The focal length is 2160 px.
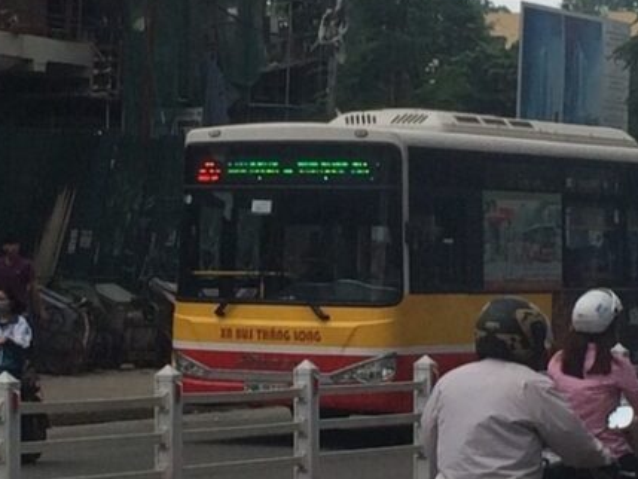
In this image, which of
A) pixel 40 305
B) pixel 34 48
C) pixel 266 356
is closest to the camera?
pixel 266 356

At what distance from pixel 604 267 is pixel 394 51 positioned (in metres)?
17.7

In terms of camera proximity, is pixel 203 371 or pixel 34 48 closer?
pixel 203 371

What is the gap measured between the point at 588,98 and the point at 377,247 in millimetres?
27060

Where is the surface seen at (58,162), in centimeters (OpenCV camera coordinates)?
(-346, -102, 2887)

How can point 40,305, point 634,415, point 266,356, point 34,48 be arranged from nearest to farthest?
point 634,415 < point 266,356 < point 40,305 < point 34,48

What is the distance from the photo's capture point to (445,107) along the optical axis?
133 ft

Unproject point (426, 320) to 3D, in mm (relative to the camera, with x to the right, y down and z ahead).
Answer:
(976, 738, 19687)

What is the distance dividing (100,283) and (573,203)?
865cm

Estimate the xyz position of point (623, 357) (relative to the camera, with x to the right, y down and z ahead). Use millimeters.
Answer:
(1453, 563, 10277)

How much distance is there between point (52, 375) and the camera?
2608 centimetres

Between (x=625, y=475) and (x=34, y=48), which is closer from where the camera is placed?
(x=625, y=475)

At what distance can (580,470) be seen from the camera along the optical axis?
26.1 feet

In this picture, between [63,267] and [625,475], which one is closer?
[625,475]

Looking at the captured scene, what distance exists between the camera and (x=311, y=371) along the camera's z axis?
13.3 metres

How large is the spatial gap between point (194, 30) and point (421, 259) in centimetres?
1683

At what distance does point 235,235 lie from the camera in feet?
66.4

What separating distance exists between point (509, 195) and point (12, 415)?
10992mm

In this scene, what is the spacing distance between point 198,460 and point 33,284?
16.0 ft

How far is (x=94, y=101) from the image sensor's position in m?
37.6

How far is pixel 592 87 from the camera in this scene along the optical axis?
4649cm

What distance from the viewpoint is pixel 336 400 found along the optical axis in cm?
1809

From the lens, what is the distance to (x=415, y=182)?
65.5 ft
